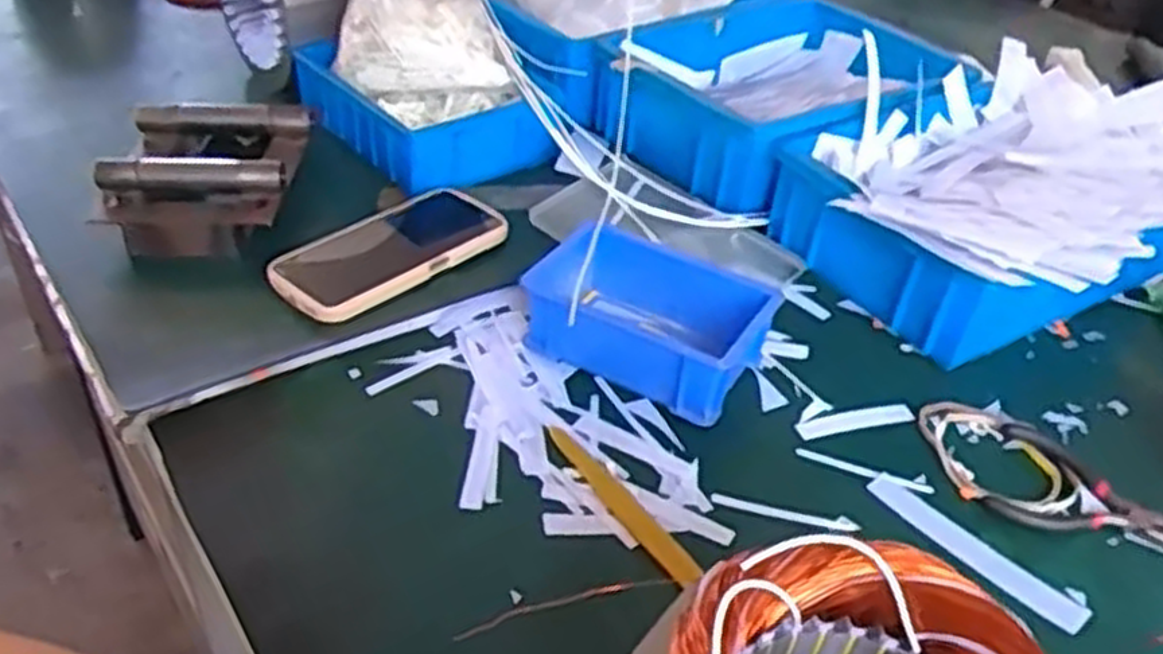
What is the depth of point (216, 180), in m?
0.711
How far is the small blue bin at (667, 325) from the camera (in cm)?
63.7
